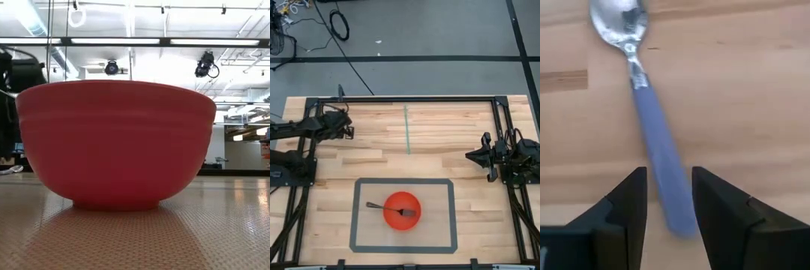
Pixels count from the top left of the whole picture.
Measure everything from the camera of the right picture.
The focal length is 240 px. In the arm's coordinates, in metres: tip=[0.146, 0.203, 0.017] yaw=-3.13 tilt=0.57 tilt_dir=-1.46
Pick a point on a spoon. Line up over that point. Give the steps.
Spoon: at (648, 121)
Going straight down, the gripper lands at: (670, 182)
Offset right in the image: about -0.013 m
Offset up in the image: about 0.035 m
Image right, in the arm's axes = (cos(yaw), sin(yaw)) = (cos(-3.13), sin(-3.13)) = (-1.000, -0.012)
Image up, in the arm's axes = (-sin(yaw), cos(yaw)) = (0.012, -1.000)
Move = offset right * image right + offset up * image up = -0.013 * (-1.000, -0.012) + 0.035 * (0.012, -1.000) = (0.013, -0.035) m
New position = tip + move = (0.146, 0.203) + (0.013, -0.035) = (0.159, 0.168) m
Length of the move = sqrt(0.013^2 + (-0.035)^2) = 0.037 m
Lined up before the move (within 0.02 m)? 0.037 >= 0.02, so no
